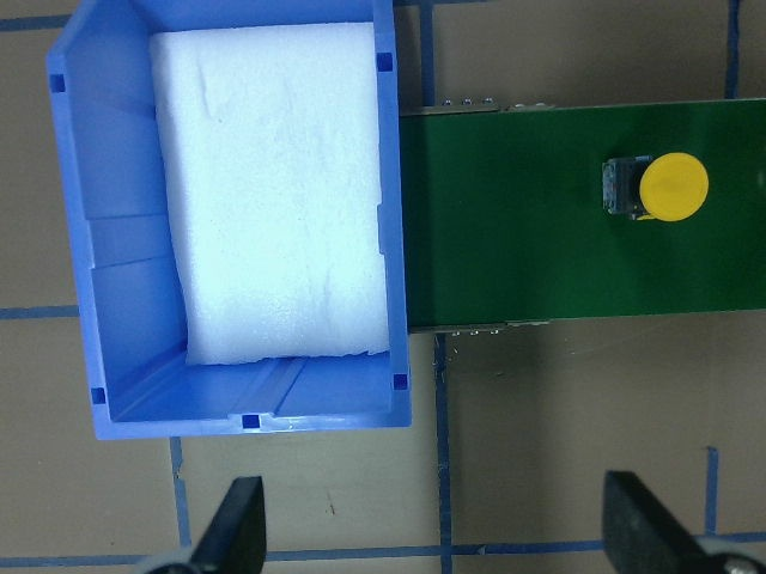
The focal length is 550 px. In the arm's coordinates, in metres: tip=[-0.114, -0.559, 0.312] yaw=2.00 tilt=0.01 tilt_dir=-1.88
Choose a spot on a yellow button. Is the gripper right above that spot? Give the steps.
Yellow button: pixel (670, 188)
Going straight down, the gripper lands at: (411, 351)
Error right in the picture: about 0.155 m
Error up in the picture: about 0.096 m
Picture right, in the arm's axes = (cos(yaw), sin(yaw)) = (cos(2.00), sin(2.00)) = (-0.416, 0.909)
Picture up, in the arm's axes = (-sin(yaw), cos(yaw)) = (-0.909, -0.416)
Move = error right * picture right + error up * picture up = 0.155 * (-0.416, 0.909) + 0.096 * (-0.909, -0.416) = (-0.152, 0.101) m
New position = tip + move = (-0.114, -0.559) + (-0.152, 0.101) = (-0.266, -0.458) m
Length of the move = sqrt((-0.152)^2 + 0.101^2) = 0.182 m
Lined up (within 0.02 m)? 0.182 >= 0.02, so no
